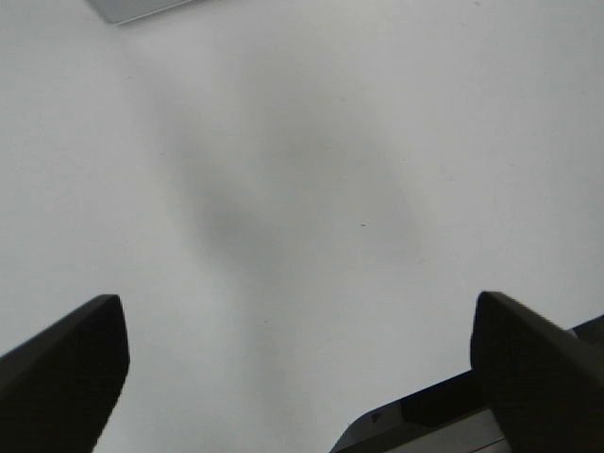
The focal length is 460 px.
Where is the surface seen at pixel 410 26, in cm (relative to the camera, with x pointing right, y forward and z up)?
(8.3, 35.3, 13.5)

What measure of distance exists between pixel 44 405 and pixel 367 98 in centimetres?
30.7

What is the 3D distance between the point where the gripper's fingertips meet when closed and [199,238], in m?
0.235

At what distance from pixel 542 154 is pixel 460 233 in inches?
3.59

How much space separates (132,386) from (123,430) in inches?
1.26

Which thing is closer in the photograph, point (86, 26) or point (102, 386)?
point (102, 386)

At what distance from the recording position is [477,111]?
36.1 centimetres

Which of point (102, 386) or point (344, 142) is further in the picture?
point (344, 142)

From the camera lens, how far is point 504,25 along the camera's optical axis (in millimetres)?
362

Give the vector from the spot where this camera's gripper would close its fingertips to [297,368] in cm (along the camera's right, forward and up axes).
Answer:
(-0.2, 22.9, -9.0)

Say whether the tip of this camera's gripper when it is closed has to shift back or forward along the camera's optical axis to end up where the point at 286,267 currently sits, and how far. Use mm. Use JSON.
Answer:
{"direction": "forward", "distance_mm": 229}

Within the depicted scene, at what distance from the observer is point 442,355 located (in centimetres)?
36.2

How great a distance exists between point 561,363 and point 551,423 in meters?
0.013

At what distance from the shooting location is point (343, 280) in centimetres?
35.4

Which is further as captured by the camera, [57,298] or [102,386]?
[57,298]

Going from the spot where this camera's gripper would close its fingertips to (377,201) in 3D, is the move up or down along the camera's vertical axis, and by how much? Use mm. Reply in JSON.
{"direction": "up", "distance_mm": 35}

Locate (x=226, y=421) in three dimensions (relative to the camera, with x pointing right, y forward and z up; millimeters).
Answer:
(-54, 344, -158)

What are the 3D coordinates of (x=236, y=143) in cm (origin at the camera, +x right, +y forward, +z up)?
(-4.7, 34.4, 4.6)

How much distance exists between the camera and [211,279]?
34.4 cm

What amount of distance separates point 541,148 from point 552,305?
4.90 inches

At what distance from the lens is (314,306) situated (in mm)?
352

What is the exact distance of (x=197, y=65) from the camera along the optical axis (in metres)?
0.340

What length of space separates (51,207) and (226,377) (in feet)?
0.577

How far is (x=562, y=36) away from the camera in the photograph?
0.369 metres

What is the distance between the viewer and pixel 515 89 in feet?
1.198
